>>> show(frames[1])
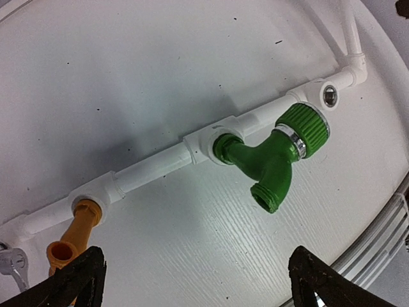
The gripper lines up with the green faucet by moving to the right.
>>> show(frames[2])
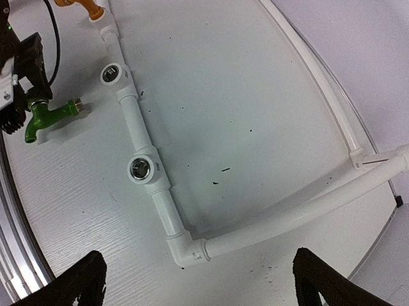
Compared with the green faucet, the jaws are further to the right in the image.
